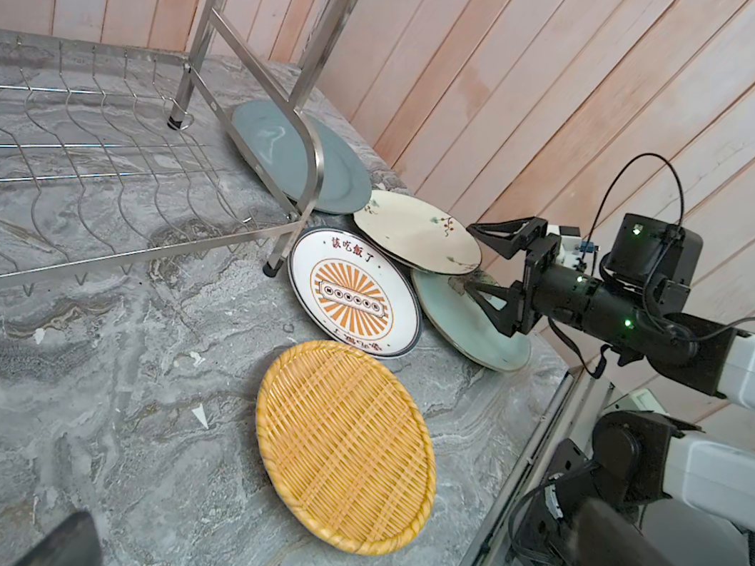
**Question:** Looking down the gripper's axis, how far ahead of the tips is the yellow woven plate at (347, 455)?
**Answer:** 0.242 metres

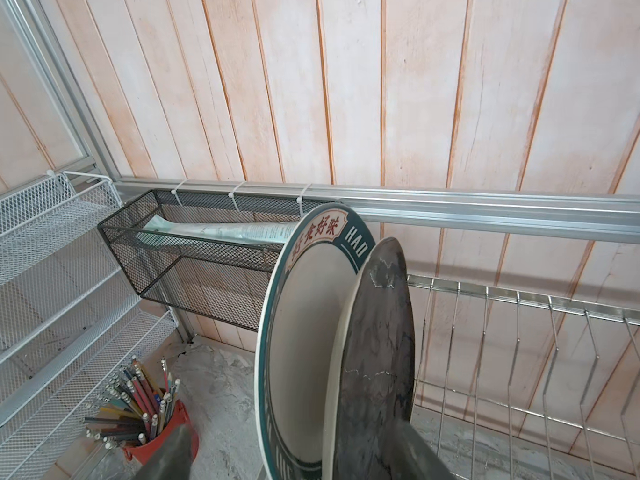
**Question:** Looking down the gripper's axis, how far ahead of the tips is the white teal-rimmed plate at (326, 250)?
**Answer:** 0.148 metres

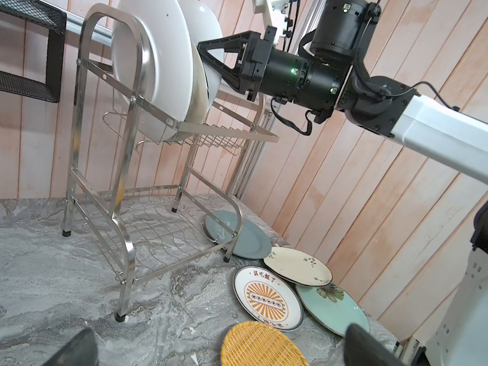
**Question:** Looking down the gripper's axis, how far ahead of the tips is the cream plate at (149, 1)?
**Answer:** 0.321 metres

